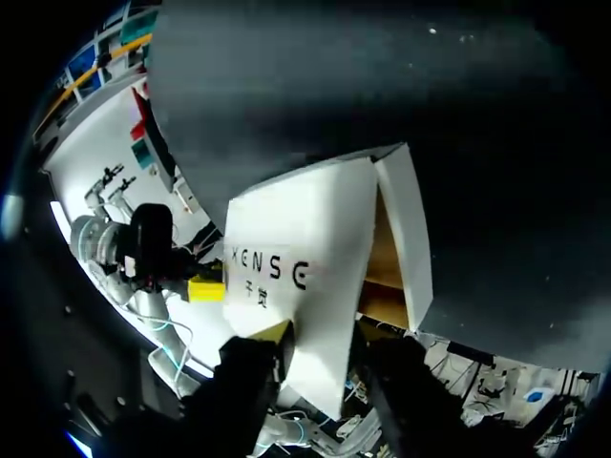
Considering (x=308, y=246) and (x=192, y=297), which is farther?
(x=192, y=297)

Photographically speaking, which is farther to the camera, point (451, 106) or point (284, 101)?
point (284, 101)

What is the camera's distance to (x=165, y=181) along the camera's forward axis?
1.285 m

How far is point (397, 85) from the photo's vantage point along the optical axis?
0.237 feet

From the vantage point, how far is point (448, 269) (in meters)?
0.131

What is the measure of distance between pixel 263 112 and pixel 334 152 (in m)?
0.081

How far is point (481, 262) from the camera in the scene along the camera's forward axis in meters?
0.104

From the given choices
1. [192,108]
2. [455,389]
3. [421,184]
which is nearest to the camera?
[421,184]

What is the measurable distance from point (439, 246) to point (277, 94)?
0.552ft

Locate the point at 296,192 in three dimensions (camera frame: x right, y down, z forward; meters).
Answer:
(-0.014, -0.032, 0.119)

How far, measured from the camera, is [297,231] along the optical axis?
0.118m

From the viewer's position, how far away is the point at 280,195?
13.4 cm

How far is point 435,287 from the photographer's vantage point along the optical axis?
5.97 inches

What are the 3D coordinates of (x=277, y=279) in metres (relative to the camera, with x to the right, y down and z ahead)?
(-0.029, 0.023, 0.133)

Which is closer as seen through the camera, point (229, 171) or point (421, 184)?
point (421, 184)

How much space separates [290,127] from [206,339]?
3597mm

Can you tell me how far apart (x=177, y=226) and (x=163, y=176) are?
1.600 metres

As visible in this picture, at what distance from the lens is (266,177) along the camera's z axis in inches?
8.51

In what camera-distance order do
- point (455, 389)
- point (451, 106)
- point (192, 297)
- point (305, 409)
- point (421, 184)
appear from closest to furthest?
point (451, 106) → point (421, 184) → point (192, 297) → point (455, 389) → point (305, 409)

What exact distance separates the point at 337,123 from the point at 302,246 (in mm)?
84

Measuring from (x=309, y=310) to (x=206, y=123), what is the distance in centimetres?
29.2

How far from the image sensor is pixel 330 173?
0.096 m

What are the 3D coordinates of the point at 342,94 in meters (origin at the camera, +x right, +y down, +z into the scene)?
(0.014, -0.091, 0.096)
